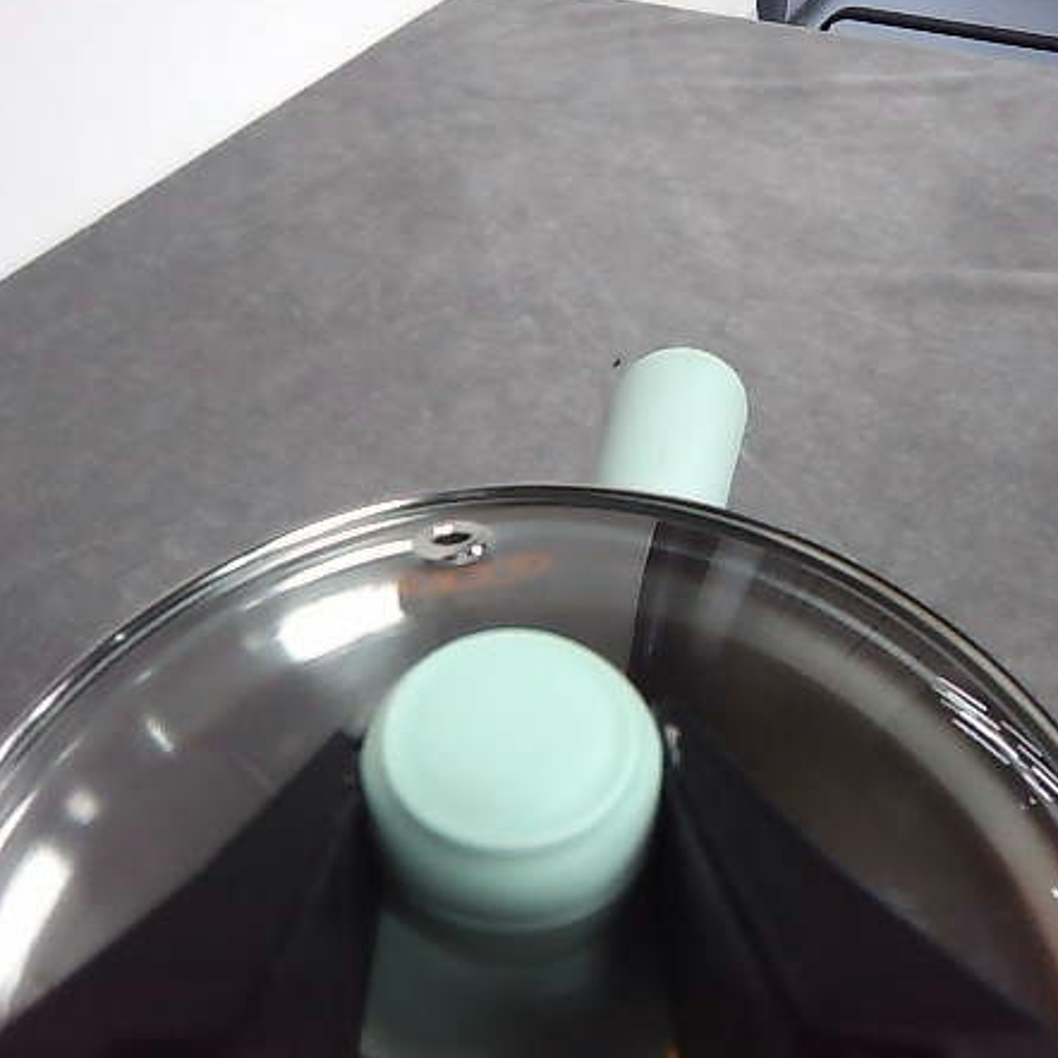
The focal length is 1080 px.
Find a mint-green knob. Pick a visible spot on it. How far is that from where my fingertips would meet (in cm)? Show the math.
Where the fingertips would meet: pixel (522, 745), depth ≈ 12.3 cm
Mint-green knob: pixel (513, 748), depth ≈ 10.7 cm
Forward = object depth - fingertip depth = 10.7 - 12.3 = -1.6 cm
Right of the fingertips ≈ -0.1 cm
Down from the fingertips ≈ -0.4 cm
Total distance = √(forward² + right² + down²) = √((-1.6)² + (-0.1)² + (-0.4)²) = 1.7 cm
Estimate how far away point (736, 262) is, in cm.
50.9
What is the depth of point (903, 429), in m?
0.419
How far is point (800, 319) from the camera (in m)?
0.475
